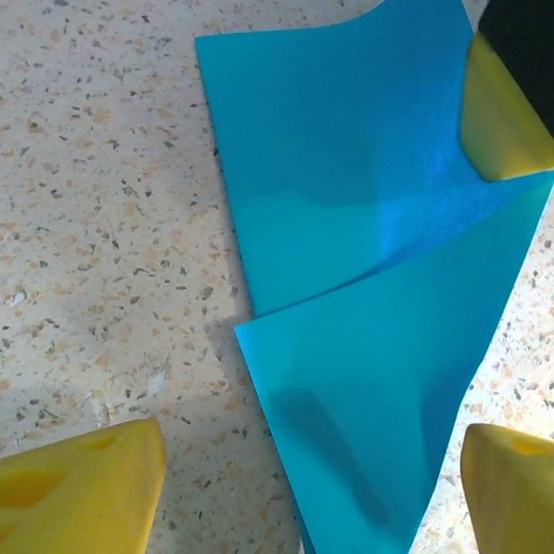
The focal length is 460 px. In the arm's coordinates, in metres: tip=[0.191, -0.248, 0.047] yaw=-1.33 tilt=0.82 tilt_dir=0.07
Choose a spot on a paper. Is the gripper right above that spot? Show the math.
Paper: at (369, 223)
Where the gripper would land: (290, 445)
Gap right in the picture ≈ 0.025 m
Gap up in the picture ≈ 0.069 m
Picture right, in the arm's axes = (cos(yaw), sin(yaw)) = (cos(-1.33), sin(-1.33)) = (0.238, -0.971)
Picture up, in the arm's axes = (-sin(yaw), cos(yaw)) = (0.971, 0.238)
Move = gap right × picture right + gap up × picture up = 0.025 × (0.238, -0.971) + 0.069 × (0.971, 0.238) = (0.073, -0.008) m
Goal = tip + move = (0.191, -0.248) + (0.073, -0.008) = (0.264, -0.256) m
Length of the move = √(0.073² + (-0.008)²) = 0.073 m
Lined up (within 0.02 m)? 0.073 ≥ 0.02, so no
